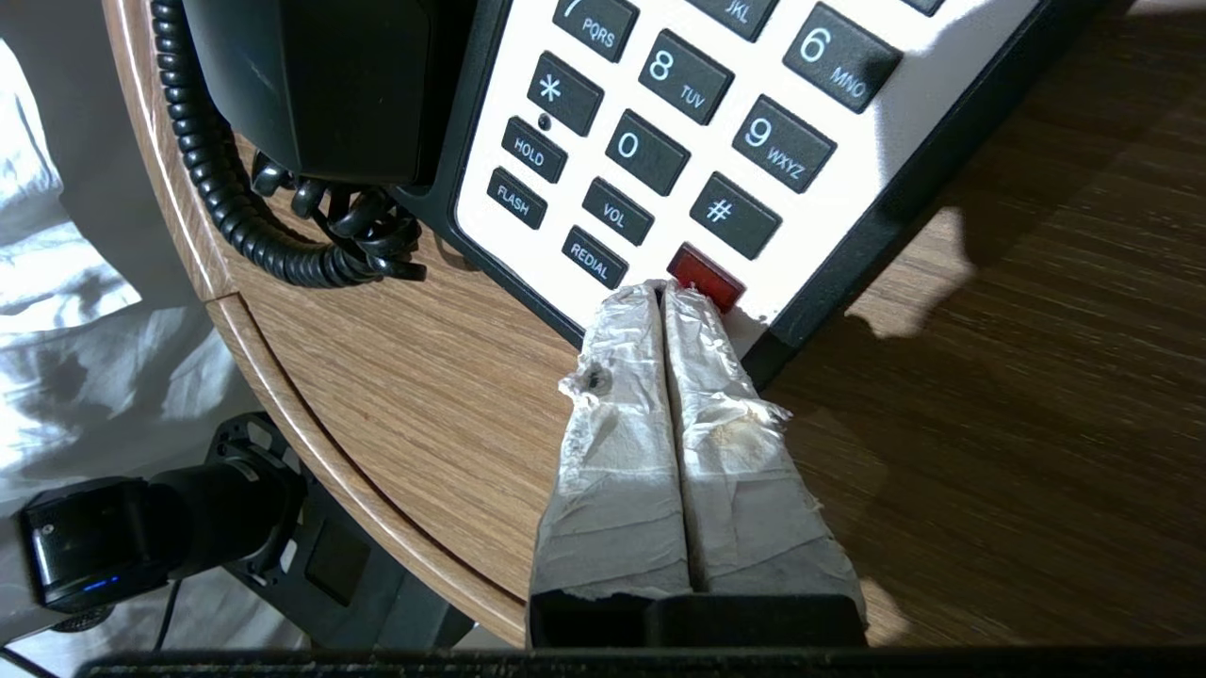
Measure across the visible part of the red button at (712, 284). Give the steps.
Actual size ≈ 1.4 cm
Endpoints: (674, 256), (735, 301)
Size in the image = √((735 − 674)² + (301 − 256)²) = 76 px
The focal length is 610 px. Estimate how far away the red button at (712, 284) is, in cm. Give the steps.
Distance = focal length × actual size / size in the image = 610 × 1.4 / 76 = 11.2 cm
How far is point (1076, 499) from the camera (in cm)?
11.9
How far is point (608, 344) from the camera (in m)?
0.10
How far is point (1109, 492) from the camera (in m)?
0.12
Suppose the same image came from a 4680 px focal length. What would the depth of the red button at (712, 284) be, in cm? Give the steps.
Distance = focal length × actual size / size in the image = 4680 × 1.4 / 76 = 86.2 cm
